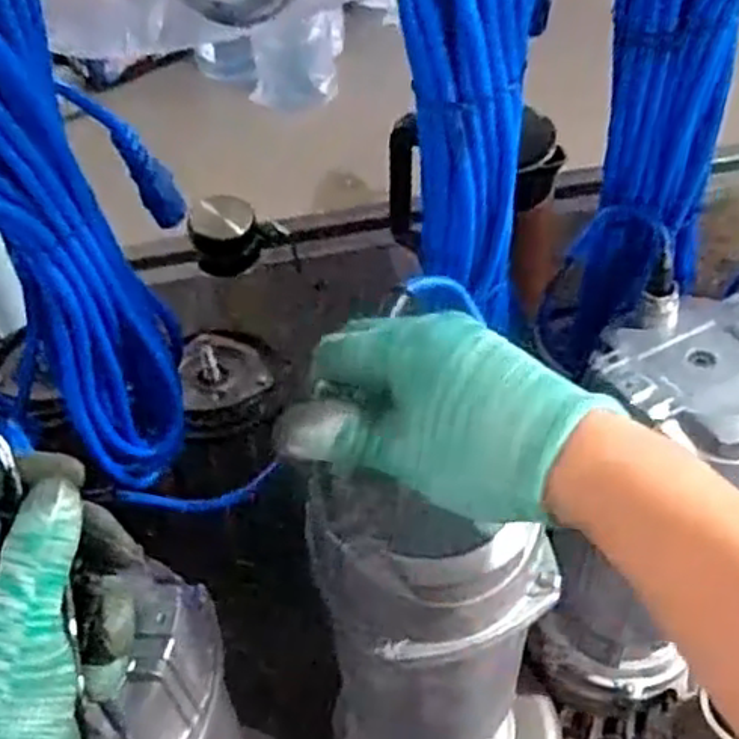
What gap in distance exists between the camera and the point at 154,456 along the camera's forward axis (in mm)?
566

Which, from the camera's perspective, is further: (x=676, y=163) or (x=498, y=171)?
(x=676, y=163)

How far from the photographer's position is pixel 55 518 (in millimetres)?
336

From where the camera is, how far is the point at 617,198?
53.1 centimetres

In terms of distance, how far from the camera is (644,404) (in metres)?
0.491

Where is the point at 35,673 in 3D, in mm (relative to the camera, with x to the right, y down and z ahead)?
(-126, 115, 314)

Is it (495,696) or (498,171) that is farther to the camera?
(495,696)

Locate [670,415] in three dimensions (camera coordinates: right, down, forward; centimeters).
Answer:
(16.3, 2.8, 48.6)

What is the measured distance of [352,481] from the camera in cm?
44.5

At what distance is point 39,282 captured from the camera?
0.468 m

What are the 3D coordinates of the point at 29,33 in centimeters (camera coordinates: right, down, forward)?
(-14.6, -13.9, 40.1)

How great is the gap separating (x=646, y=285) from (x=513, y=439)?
225 mm

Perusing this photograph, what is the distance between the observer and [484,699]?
1.765ft

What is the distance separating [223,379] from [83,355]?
0.294 metres

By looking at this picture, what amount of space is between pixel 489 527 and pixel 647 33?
0.254 m

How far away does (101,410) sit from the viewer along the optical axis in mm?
524

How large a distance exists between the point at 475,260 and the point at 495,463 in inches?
6.65

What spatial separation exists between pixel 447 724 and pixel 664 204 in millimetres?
333

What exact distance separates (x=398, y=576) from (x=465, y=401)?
127mm

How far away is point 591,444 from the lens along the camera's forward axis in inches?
13.62
